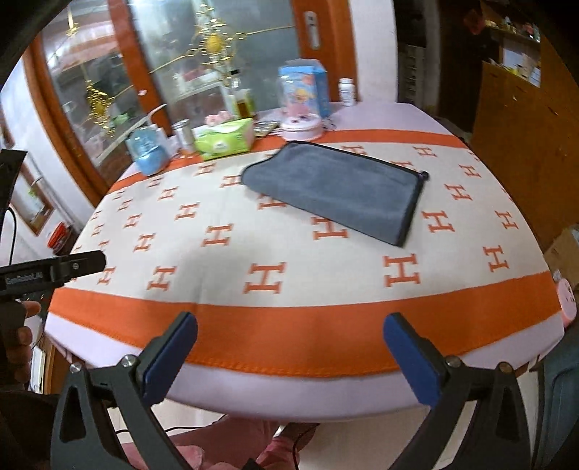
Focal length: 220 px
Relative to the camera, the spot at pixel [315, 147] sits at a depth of 44.2 centimeters.
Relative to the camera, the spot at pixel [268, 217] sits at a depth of 34.8 centimeters.
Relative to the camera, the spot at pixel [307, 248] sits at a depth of 29.9 centimeters.
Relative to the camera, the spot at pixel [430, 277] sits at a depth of 23.9 centimeters.
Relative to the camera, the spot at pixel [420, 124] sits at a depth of 50.6 centimeters.
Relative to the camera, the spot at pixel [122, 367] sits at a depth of 6.1 centimeters.
